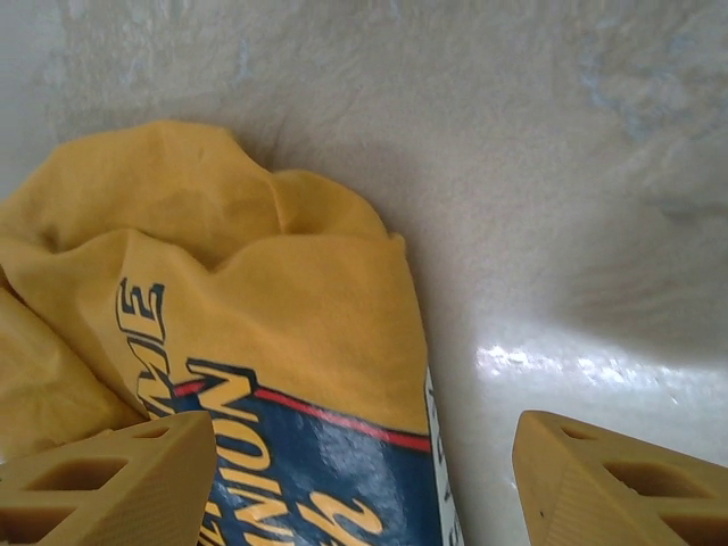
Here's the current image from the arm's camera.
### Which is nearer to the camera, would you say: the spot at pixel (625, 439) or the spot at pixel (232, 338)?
spot at pixel (625, 439)

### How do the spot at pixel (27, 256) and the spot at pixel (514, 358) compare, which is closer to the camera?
spot at pixel (514, 358)

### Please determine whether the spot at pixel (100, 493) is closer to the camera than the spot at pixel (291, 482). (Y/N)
Y.

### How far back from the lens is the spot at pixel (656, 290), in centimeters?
9.2

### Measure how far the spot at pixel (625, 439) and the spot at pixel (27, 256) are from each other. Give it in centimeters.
19.3

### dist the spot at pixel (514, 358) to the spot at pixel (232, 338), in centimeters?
7.3

